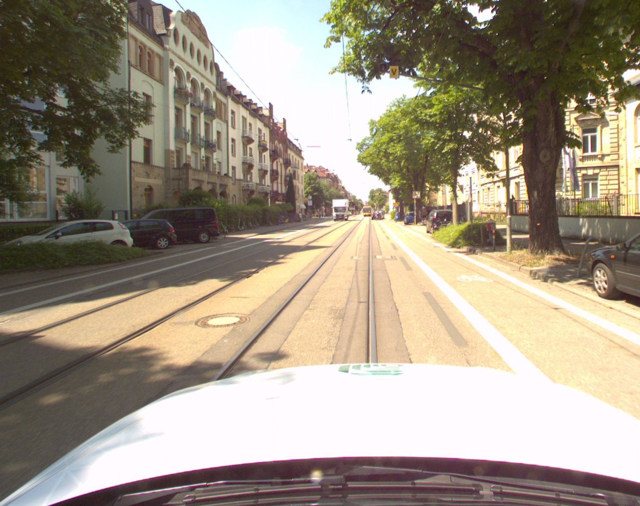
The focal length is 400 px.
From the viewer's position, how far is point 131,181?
30576 millimetres

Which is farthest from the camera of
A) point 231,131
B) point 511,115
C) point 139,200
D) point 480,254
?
point 231,131

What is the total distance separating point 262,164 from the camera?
61459 mm

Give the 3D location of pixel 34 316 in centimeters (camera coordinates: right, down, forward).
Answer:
(-441, 95, 704)

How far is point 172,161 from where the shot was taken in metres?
35.3

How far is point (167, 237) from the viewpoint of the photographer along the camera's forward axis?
65.5ft

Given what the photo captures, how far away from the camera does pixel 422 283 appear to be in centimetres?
853

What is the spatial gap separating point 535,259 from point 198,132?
36963 millimetres

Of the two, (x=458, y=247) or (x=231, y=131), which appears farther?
(x=231, y=131)

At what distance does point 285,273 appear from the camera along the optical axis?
34.9 ft

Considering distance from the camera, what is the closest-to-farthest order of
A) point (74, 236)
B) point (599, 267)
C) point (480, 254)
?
point (599, 267), point (480, 254), point (74, 236)

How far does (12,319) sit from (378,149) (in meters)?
35.6

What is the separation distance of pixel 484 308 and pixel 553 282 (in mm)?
3175

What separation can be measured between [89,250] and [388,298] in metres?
11.4

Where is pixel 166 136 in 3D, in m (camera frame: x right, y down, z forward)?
(-12.65, -9.67, 34.61)

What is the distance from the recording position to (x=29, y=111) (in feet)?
47.2

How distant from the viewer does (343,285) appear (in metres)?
8.61

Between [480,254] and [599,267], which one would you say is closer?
[599,267]

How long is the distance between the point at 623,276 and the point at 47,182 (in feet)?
87.4

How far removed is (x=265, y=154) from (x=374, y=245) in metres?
52.2

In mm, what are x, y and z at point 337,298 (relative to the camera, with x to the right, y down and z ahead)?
(340, 790, 7364)

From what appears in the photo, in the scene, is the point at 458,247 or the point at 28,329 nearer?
the point at 28,329

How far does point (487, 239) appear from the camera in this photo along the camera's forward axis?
54.1 ft
